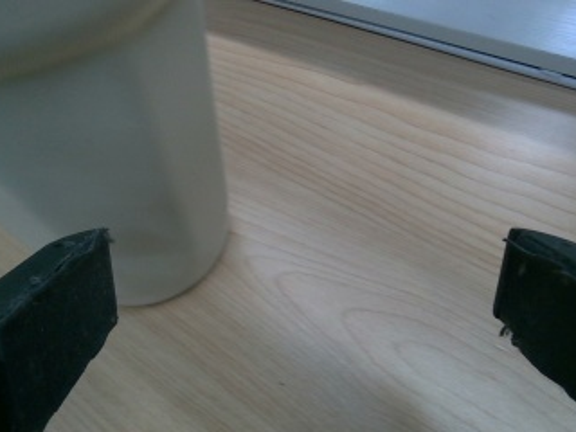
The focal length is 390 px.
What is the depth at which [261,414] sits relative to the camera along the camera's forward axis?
0.434ft

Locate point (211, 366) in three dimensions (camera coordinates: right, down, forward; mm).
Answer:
(-28, 55, 142)

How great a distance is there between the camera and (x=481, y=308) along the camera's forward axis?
0.151 metres

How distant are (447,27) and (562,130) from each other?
0.089 metres

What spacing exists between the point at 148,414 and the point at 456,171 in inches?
6.58

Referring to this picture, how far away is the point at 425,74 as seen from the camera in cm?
23.2

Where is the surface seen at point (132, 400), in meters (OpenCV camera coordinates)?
(-0.056, 0.066, 0.137)

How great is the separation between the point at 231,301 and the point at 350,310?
4.7 centimetres

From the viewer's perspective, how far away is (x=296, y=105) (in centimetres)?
22.4

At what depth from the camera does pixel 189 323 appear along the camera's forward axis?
0.500 feet

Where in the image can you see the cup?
(71,135)

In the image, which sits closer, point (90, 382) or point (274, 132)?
point (90, 382)

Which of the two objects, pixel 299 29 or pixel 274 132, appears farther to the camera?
pixel 299 29

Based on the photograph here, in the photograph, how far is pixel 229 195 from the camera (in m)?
0.189

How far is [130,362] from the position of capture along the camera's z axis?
14.5cm

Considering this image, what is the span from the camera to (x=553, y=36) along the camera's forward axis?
8.80 inches

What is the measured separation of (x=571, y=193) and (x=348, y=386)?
5.25 inches

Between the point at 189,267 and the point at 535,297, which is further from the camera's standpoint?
the point at 189,267
